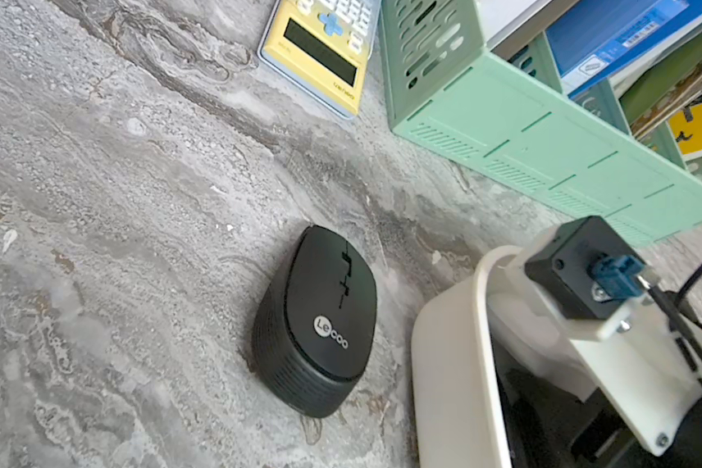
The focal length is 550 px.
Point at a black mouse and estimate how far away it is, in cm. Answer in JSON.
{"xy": [316, 316], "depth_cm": 25.7}
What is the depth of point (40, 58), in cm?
27.5
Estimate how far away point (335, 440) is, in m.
0.268
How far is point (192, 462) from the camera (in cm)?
22.9
